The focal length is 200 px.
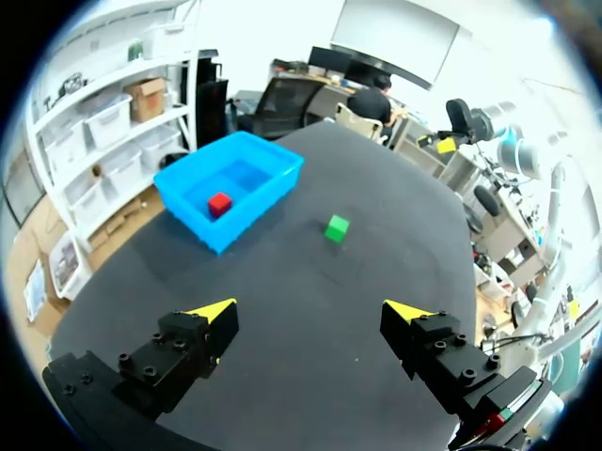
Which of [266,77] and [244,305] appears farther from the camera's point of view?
[266,77]

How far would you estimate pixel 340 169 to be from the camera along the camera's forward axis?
1.685 feet

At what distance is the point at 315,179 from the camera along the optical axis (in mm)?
452

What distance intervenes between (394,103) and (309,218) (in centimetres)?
282.1

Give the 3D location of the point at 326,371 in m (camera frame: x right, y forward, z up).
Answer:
(0.022, 0.204, -0.179)

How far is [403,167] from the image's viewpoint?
655 mm

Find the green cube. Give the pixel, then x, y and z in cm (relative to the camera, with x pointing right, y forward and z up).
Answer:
[337, 226], at (4.6, 32.9, 0.5)

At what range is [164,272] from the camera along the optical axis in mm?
227

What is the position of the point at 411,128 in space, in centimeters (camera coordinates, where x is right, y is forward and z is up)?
(142.1, 224.2, 142.2)

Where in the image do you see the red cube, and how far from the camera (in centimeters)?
(219, 202), 29.4 centimeters

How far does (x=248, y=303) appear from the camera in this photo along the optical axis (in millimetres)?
238

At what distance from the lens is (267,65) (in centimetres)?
175.8

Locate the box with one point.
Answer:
(193, 204)

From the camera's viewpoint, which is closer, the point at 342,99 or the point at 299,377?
the point at 299,377

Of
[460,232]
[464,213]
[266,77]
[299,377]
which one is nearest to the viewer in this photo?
[299,377]

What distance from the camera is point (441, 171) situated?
2325 millimetres

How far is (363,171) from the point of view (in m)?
0.543

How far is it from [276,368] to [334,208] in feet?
1.023

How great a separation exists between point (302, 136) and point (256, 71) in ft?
6.602

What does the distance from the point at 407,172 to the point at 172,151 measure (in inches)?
58.22
